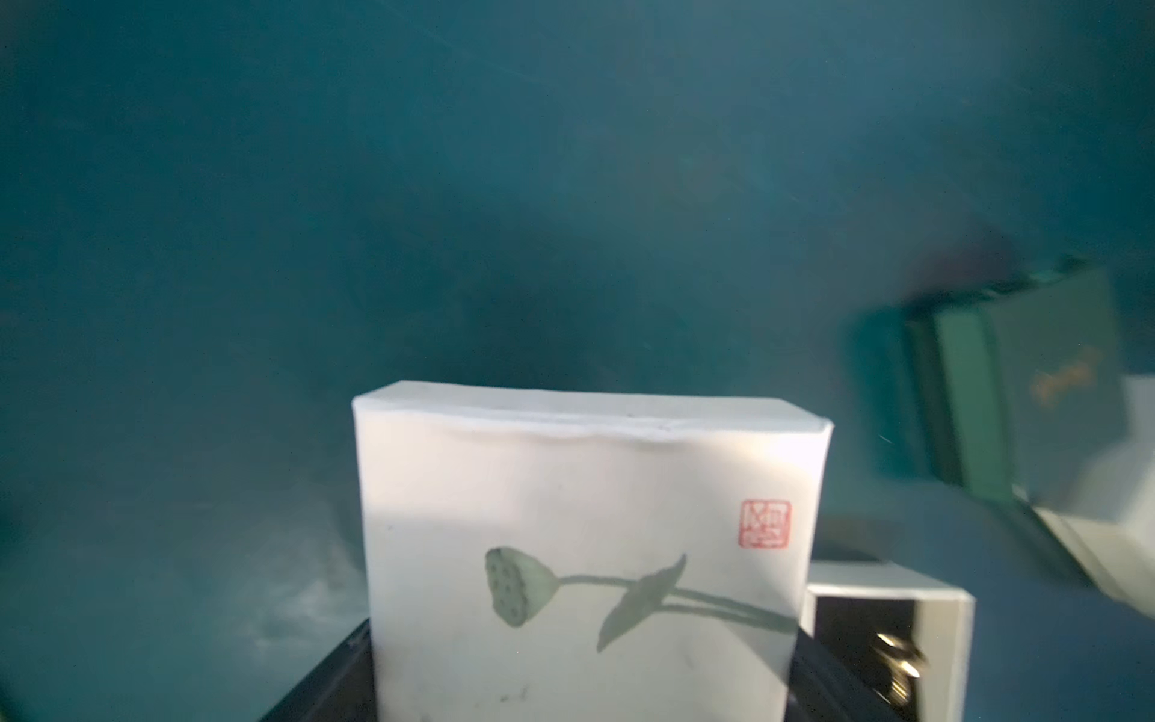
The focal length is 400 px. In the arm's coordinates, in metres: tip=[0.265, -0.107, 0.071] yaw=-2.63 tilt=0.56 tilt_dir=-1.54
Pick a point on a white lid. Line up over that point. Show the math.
White lid: pixel (588, 530)
Where the gripper would land: (571, 613)
Gap right in the picture ≈ -0.005 m (measured in the arm's xy plane; from this camera angle, the point appears right of the landing spot)
Gap up in the picture ≈ 0.026 m
Picture right, in the arm's axes = (cos(yaw), sin(yaw)) = (cos(-2.63), sin(-2.63)) = (-0.872, -0.490)
Picture up, in the arm's axes = (-sin(yaw), cos(yaw)) = (0.490, -0.872)
Move = gap right × picture right + gap up × picture up = -0.005 × (-0.872, -0.490) + 0.026 × (0.490, -0.872) = (0.017, -0.020) m
Goal = tip + move = (0.265, -0.107) + (0.017, -0.020) = (0.282, -0.127) m
Length of the move = √(0.017² + (-0.020)²) = 0.026 m
Lined up already (within 0.02 m)? 0.026 ≥ 0.02, so no
